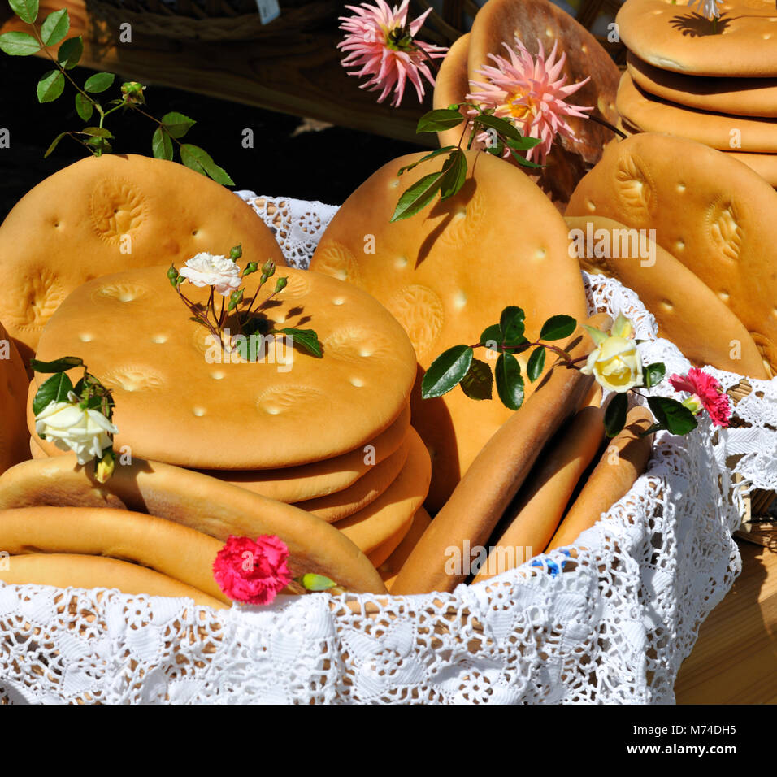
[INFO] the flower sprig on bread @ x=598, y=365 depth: 1.032 m
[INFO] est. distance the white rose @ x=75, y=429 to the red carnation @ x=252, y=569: 0.153 m
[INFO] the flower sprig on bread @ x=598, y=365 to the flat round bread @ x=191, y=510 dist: 0.306 m
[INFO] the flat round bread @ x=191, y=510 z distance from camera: 1.022 m
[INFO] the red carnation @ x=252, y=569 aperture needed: 0.049 m
